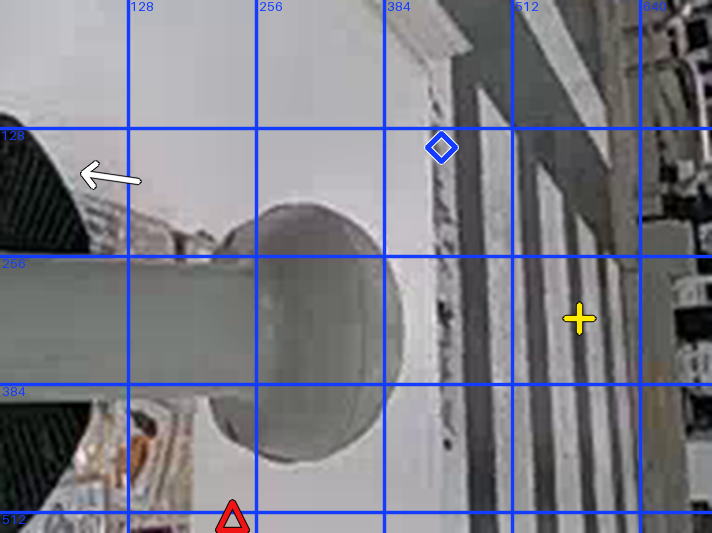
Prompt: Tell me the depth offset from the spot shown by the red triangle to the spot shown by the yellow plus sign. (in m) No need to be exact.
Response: 4.4m.

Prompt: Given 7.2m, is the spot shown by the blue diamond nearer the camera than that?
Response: Yep.

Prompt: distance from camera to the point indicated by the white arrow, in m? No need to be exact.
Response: 0.4m.

